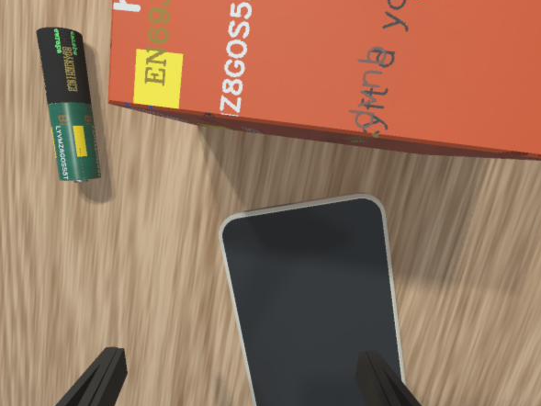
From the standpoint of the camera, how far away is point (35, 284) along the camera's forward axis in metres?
0.181

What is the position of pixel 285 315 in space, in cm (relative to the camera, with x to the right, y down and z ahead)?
(0.7, 5.5, 16.8)

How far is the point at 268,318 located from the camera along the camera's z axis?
0.168m

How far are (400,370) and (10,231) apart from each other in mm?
214

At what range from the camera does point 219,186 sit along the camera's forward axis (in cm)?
16.8

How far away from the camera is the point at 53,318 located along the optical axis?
0.183m

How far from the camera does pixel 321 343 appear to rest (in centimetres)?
16.9

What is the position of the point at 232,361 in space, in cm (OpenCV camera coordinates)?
(-2.1, 8.6, 18.2)

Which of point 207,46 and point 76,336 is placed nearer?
point 207,46

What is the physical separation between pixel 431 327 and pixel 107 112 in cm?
19.1

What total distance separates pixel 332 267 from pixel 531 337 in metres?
0.103

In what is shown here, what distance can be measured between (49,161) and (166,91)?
0.416 feet

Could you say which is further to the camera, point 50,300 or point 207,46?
point 50,300

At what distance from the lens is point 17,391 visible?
0.192 metres

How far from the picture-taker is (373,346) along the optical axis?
0.552 feet

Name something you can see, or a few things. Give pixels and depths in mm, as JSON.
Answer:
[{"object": "battery", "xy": [69, 103], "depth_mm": 148}, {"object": "phone", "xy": [312, 321], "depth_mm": 168}]

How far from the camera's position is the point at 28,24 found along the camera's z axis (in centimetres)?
16.0
